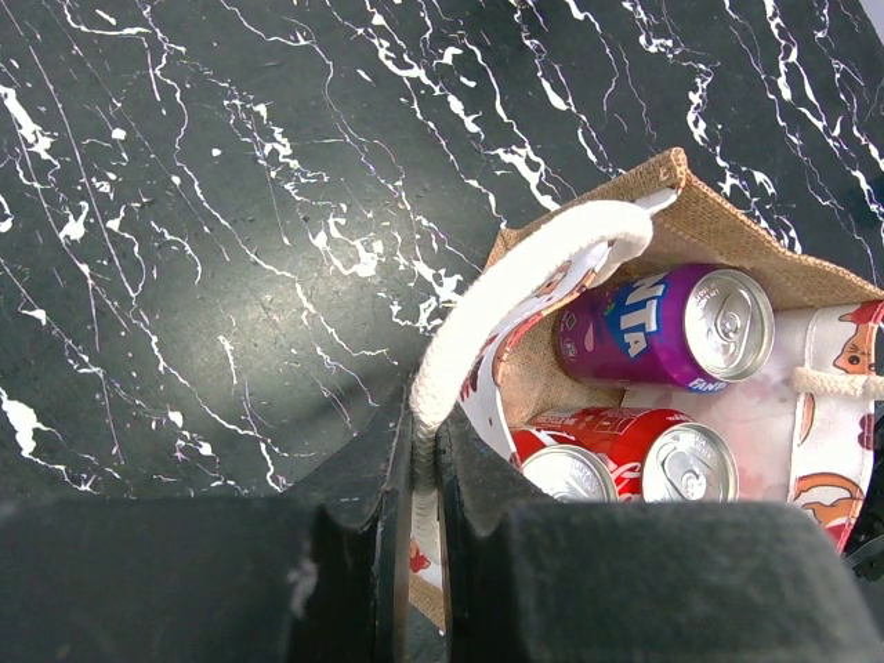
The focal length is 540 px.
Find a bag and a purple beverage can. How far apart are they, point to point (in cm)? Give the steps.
Bag: pixel (796, 424), depth ≈ 25.2 cm
Purple beverage can: pixel (688, 325), depth ≈ 24.8 cm
Gap in the image plane ≈ 7.1 cm
Depth gap = 25.2 - 24.8 = 0.4 cm
Total distance = √(gap in the image plane² + depth gap²) = √(7.1² + 0.4²) = 7.1 cm
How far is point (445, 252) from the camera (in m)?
0.336
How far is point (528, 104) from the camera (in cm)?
36.5
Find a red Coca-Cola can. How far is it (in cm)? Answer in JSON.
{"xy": [660, 456], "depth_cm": 23.6}
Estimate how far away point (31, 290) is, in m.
0.265
